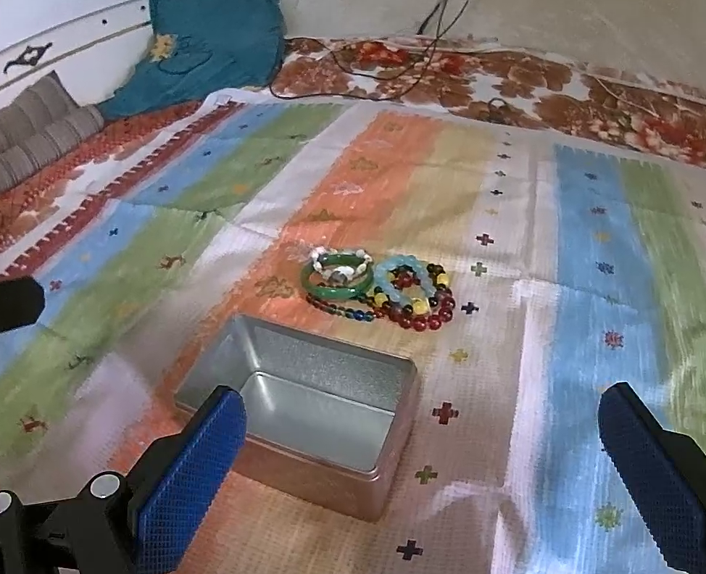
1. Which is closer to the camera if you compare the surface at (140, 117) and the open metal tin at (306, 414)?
The open metal tin at (306, 414) is closest.
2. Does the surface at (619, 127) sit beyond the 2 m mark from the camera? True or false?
False.
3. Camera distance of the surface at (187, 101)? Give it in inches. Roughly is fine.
Its depth is about 34 in.
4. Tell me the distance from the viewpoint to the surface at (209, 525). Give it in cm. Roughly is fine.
Maybe 25 cm.
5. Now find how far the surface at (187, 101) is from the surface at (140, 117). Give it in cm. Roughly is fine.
Best guess: 11 cm.
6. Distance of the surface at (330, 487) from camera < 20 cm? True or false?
False.
